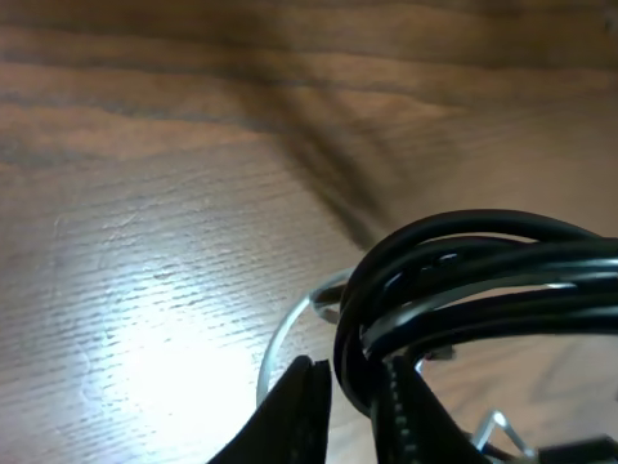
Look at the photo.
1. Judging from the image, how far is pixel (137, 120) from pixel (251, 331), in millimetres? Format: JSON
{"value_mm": 106}
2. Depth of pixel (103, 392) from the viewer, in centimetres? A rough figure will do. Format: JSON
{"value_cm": 19}
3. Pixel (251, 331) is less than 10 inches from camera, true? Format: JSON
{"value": true}
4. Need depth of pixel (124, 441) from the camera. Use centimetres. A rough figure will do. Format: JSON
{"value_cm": 20}
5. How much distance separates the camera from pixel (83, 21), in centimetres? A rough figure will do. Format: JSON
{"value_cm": 15}
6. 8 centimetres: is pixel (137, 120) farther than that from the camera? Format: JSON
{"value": true}
